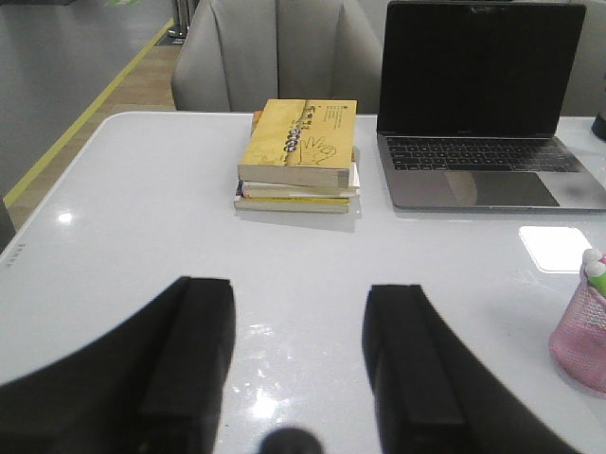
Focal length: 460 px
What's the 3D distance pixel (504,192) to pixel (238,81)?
Pixel (504,192) and pixel (238,81) sit about 67.0 cm from each other.
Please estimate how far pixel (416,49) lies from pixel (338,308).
The straight-line distance between pixel (416,49) and pixel (338,308) is 44.7 cm.
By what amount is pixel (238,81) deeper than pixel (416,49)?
The camera's distance to pixel (238,81) is greater than its distance to pixel (416,49) by 35.8 cm.
